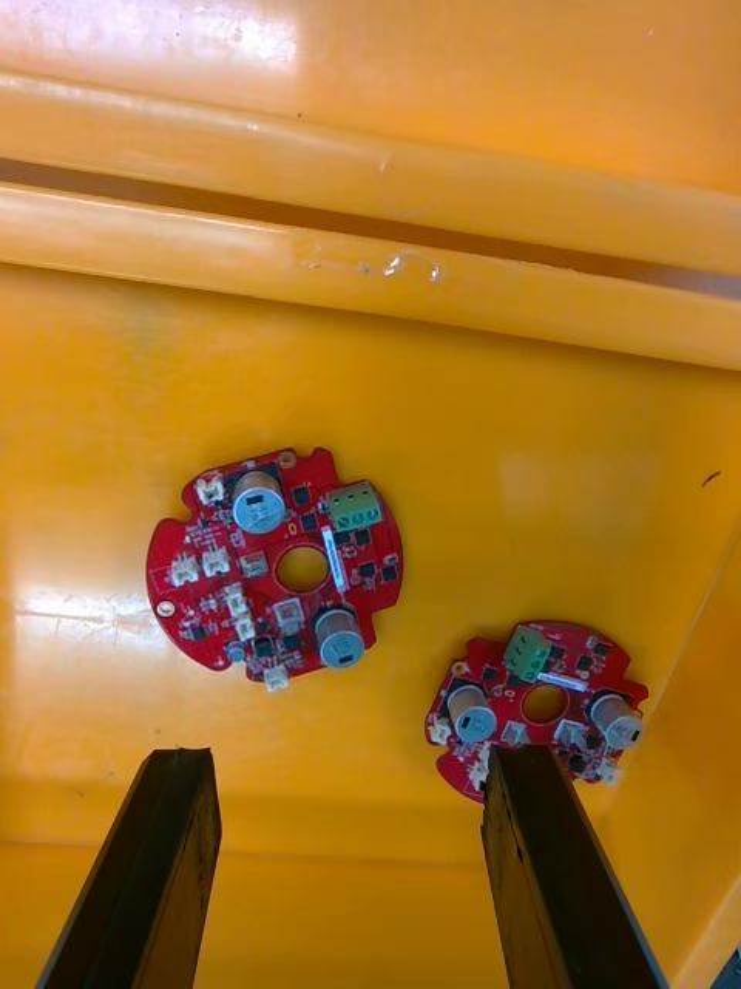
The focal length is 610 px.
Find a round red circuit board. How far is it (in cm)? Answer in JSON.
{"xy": [216, 592], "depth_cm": 21.5}
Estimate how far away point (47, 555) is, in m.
0.221
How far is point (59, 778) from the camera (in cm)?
26.8
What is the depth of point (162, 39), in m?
0.160
